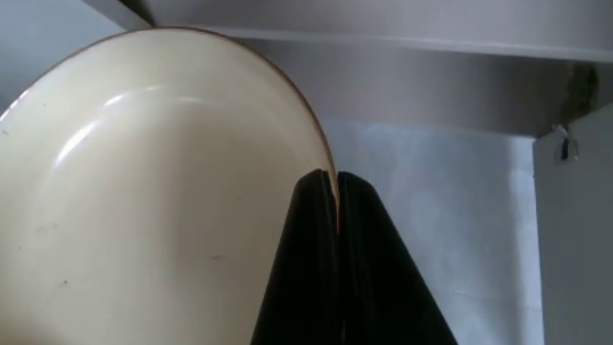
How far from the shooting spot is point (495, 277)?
68.6cm

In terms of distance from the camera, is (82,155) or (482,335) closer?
(82,155)

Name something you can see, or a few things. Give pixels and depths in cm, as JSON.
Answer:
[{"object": "plate", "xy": [130, 226], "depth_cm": 17.3}]

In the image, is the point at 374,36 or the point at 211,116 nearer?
the point at 211,116

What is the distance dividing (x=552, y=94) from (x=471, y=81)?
0.343 feet

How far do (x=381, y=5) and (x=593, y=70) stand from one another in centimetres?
26.9

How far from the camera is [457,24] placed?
33.0 centimetres

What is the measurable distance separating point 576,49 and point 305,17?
0.654 ft

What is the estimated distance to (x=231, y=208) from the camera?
6.54 inches

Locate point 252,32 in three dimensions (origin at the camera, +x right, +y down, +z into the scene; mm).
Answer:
(-46, -118, 374)

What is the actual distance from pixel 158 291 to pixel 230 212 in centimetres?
4.2

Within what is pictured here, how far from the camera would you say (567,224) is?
0.490m

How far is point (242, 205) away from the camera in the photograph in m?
0.165

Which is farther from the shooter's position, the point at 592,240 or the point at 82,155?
the point at 592,240

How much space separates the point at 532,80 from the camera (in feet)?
1.955

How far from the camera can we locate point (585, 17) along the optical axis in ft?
1.036

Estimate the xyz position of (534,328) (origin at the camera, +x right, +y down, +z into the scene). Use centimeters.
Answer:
(35.4, 24.3, 66.9)

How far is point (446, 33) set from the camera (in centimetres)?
33.1
